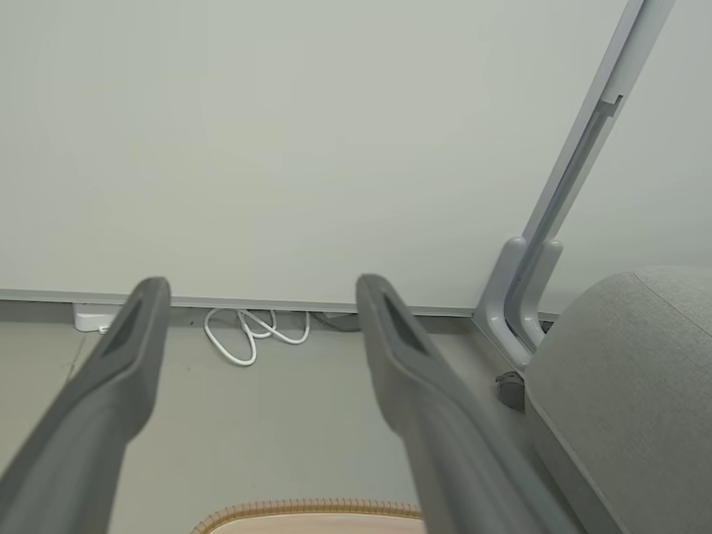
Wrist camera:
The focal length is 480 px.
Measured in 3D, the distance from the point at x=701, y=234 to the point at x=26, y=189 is 121.2 cm.
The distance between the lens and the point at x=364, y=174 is 75.8 cm.
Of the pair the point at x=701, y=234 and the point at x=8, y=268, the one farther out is the point at x=701, y=234.
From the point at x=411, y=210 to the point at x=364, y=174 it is 11.3 cm.
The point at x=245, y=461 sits 64.5 cm from the camera.
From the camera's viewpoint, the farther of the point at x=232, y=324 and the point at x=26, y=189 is the point at x=232, y=324.
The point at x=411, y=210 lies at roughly 82.0 cm from the camera.
